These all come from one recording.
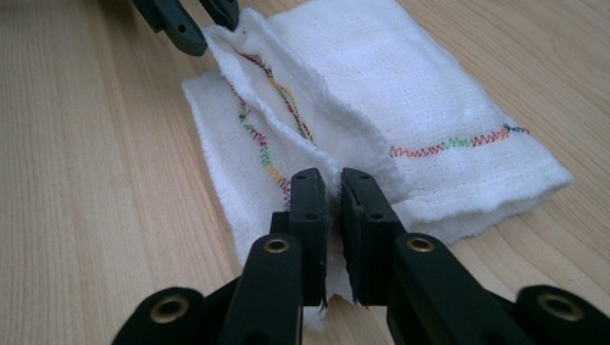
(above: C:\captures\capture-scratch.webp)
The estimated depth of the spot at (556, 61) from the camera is 20 cm.
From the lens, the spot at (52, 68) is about 19 cm away.
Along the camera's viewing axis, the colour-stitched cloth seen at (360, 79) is 14 cm out.
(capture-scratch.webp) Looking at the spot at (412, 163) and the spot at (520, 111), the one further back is the spot at (520, 111).
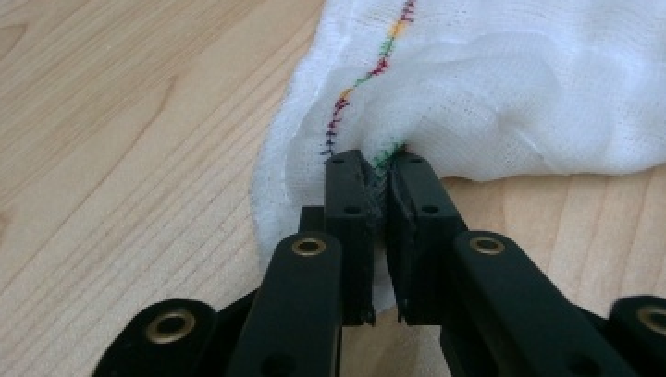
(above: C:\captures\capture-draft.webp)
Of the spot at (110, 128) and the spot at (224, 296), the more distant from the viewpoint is the spot at (110, 128).
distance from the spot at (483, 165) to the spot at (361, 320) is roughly 6 cm
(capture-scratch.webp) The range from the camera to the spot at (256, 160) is 13 cm.
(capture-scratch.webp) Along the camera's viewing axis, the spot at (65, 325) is 12 cm out.
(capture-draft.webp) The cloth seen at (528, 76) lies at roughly 11 cm from the camera.
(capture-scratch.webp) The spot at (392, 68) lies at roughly 14 cm from the camera.
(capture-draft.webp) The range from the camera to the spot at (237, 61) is 14 cm.
